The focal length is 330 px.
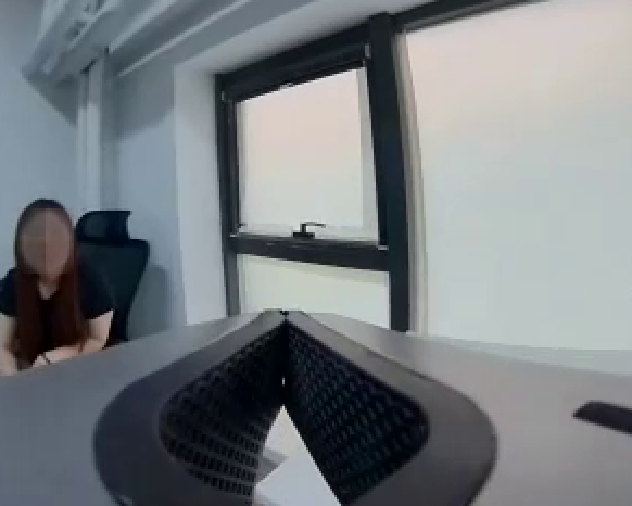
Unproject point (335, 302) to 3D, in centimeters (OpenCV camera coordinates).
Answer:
(8.3, 21.3, 145.1)

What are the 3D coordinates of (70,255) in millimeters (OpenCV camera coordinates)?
(-793, 52, 932)

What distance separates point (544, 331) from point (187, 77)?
1.769 m

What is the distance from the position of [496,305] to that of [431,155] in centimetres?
55.6

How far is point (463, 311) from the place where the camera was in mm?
1165

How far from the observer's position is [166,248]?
154.4 centimetres

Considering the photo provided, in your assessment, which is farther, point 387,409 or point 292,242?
point 292,242

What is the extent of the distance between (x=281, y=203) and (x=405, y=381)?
1443 mm

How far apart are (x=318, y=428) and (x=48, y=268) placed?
113.4 cm

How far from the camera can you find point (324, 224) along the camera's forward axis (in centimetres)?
138.7

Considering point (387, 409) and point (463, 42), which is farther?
point (463, 42)

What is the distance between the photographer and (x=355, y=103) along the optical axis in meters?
1.156

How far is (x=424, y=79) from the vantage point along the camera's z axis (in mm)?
1016

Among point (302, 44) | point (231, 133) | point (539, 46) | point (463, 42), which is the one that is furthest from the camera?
point (231, 133)

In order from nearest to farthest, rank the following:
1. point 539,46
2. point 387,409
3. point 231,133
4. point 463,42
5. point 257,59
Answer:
point 387,409
point 539,46
point 463,42
point 257,59
point 231,133

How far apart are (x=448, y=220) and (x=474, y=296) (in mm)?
278

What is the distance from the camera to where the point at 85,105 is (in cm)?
148.1

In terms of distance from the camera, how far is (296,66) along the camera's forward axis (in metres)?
1.213

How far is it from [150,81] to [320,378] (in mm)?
1778

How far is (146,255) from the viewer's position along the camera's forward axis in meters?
1.442

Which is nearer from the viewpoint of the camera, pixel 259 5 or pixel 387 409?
pixel 387 409

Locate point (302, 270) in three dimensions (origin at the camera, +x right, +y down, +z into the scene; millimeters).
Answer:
(-57, 79, 1511)

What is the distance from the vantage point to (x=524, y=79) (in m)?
0.849
